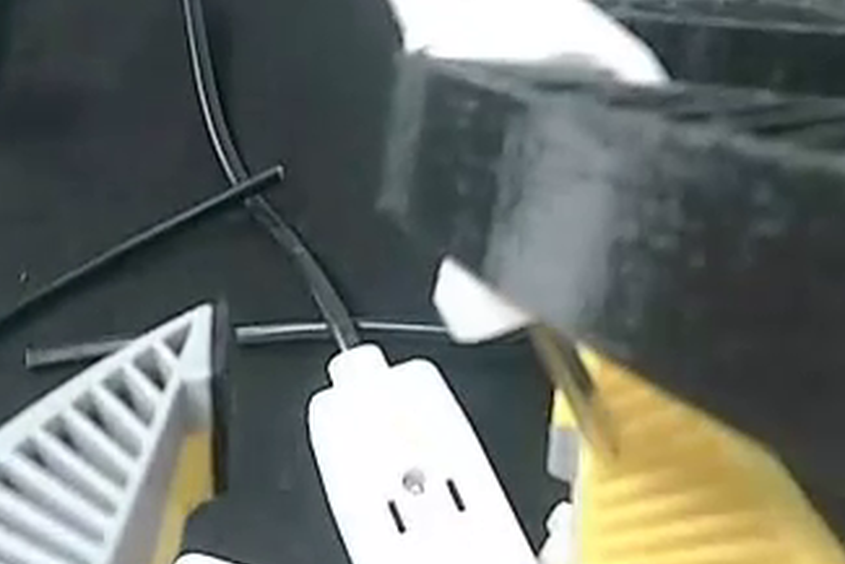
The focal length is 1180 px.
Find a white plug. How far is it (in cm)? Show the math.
Position in the image: (425, 518)
Opposite edges: (335, 521), (487, 458)
Size in the image = √((487 - 335)² + (521 - 458)²) = 165 px
Actual size ≈ 3.3 cm
Distance from the camera = focal length · actual size / size in the image = 1180 · 3.3 / 165 = 23.6 cm
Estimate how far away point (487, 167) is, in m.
0.087
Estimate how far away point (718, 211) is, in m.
0.071
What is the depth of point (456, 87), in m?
0.091
